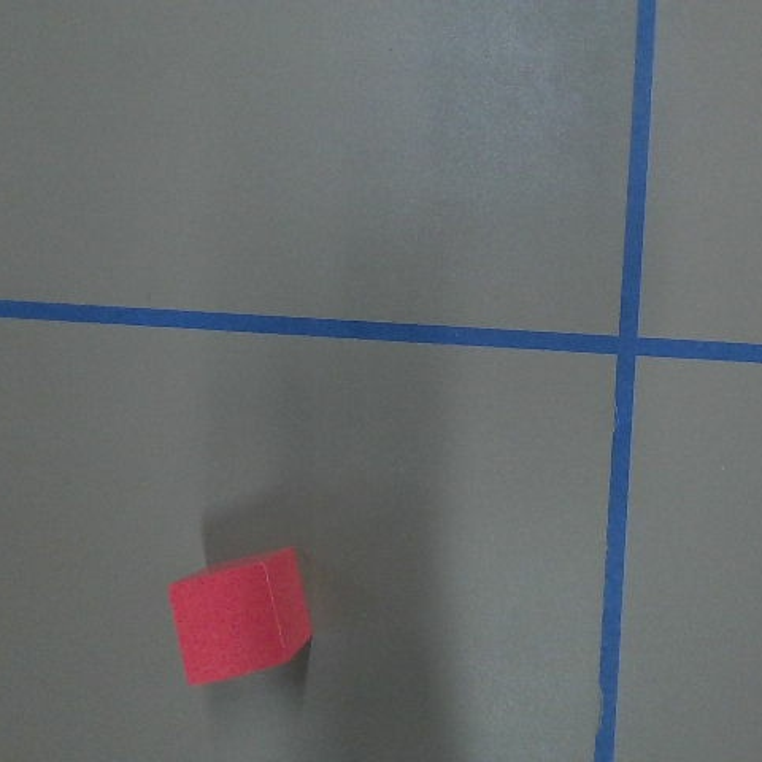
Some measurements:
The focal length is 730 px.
Input: The small matte red cube — how wide is it in reality?
Output: 66 mm
Input: What is the direct line distance between the small matte red cube located at (x=240, y=611) and the blue tape grid located at (x=627, y=345)?
Output: 242 mm
